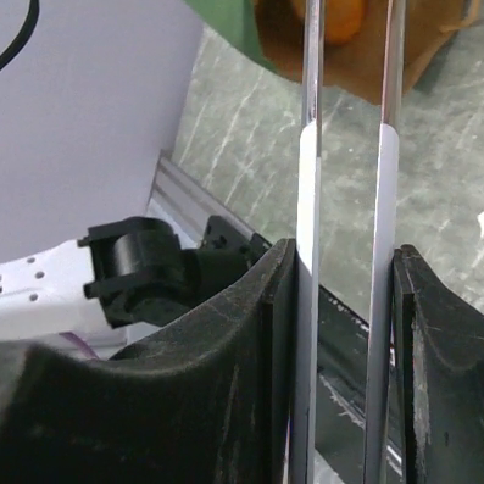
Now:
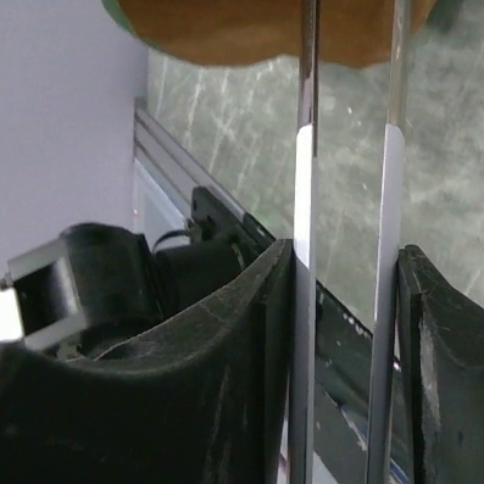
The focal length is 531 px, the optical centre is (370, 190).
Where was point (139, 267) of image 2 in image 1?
[177, 251]
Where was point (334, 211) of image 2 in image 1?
[331, 221]
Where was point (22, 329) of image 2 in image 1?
[94, 276]
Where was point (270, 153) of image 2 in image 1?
[283, 184]
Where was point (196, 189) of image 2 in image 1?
[212, 217]
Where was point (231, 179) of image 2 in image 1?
[244, 208]
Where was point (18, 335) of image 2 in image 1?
[91, 279]
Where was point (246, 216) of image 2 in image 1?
[255, 235]
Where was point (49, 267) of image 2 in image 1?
[115, 238]
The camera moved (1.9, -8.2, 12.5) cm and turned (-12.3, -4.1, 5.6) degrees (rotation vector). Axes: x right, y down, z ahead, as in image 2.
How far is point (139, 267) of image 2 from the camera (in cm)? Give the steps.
In image 1: (177, 251)
Lens distortion: small
With the camera's turn undone = (177, 251) rotated by (12.3, 4.1, -5.6) degrees = (221, 153)
Parallax in y = 153 - 267 = -114 px
Pixels from centre = 153 - 190 = -37 px
Depth = (focal length * move down - pixels from centre * move ahead) / parallax = (531 * (-8.2) - (-37) * 12.5) / (-114) = (-4354.2 - (-462.5)) / (-114) = -3891.7 / (-114) = 34.1 cm
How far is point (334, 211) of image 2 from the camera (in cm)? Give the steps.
In image 1: (331, 221)
Lens distortion: small
With the camera's turn undone = (331, 221) rotated by (12.3, 4.1, -5.6) degrees = (367, 108)
Parallax in y = 108 - 211 = -103 px
Pixels from centre = 108 - 190 = -82 px
Depth = (focal length * move down - pixels from centre * move ahead) / parallax = (531 * (-8.2) - (-82) * 12.5) / (-103) = (-4354.2 - (-1025)) / (-103) = -3329.2 / (-103) = 32.3 cm
